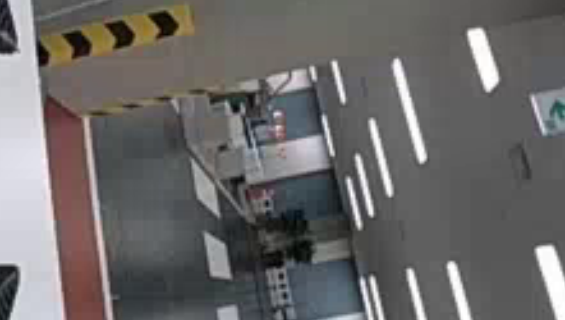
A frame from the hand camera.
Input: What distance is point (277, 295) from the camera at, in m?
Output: About 12.910 meters.
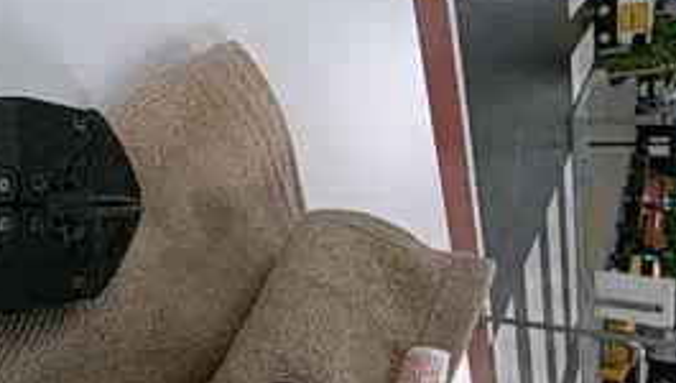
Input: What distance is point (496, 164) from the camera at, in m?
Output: About 3.818 meters.
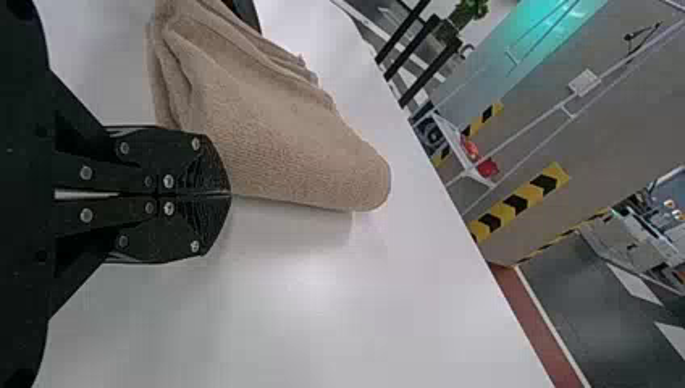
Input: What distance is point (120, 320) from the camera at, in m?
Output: About 0.167 meters.
